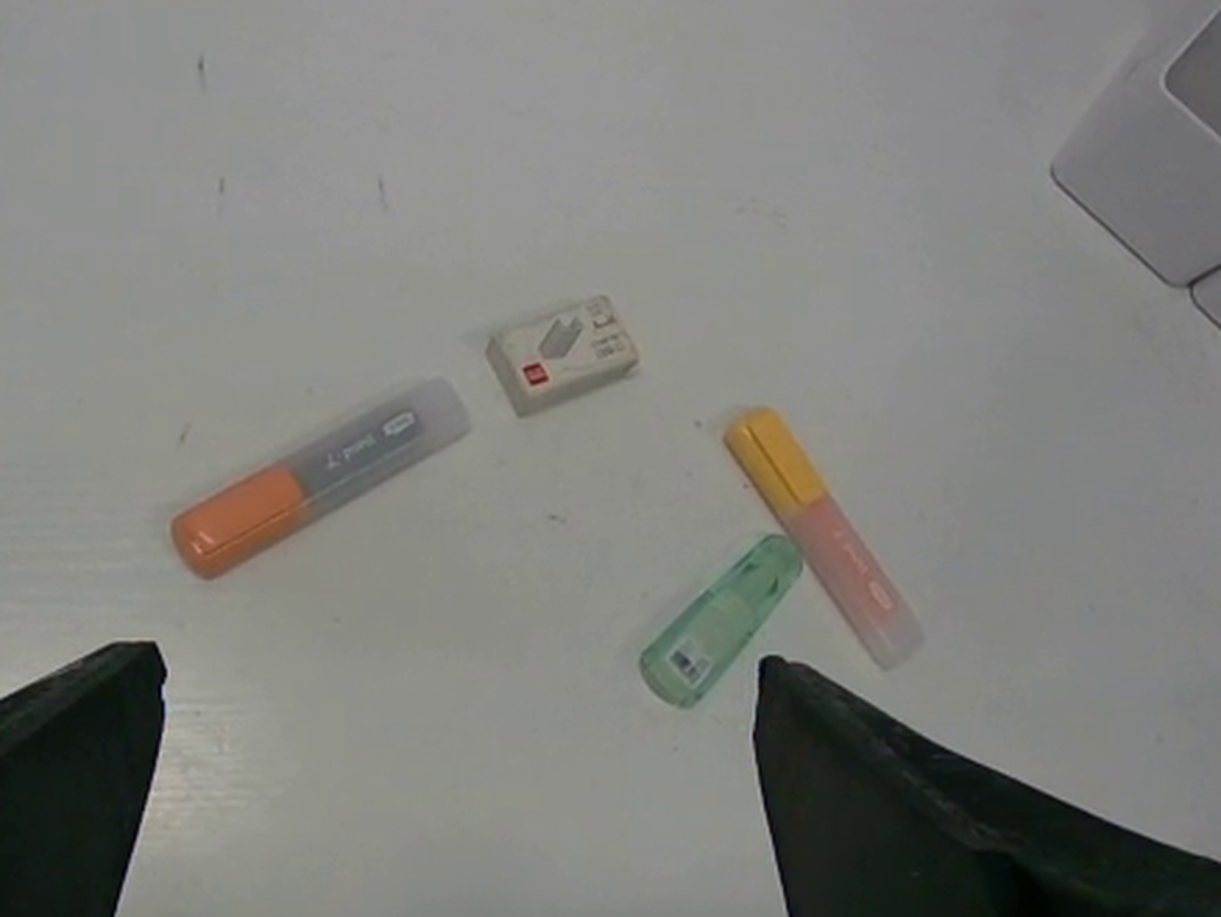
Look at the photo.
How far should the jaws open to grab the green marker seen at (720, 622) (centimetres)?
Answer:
2.6
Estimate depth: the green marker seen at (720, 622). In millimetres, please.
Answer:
419
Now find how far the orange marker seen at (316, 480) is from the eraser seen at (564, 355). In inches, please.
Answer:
4.4
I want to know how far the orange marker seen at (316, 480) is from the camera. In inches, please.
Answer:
15.4
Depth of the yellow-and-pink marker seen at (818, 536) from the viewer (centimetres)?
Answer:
44.2
